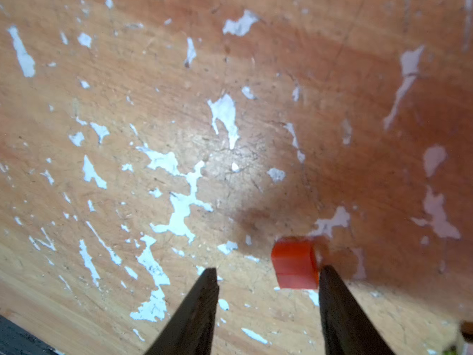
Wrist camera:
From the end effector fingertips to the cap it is 1.2 centimeters.
